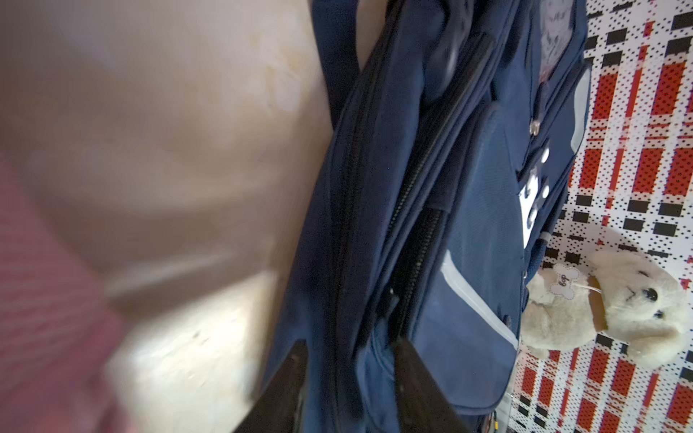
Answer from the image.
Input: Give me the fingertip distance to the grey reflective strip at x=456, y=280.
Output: The grey reflective strip at x=456, y=280 lies roughly 8.3 cm from the fingertips.
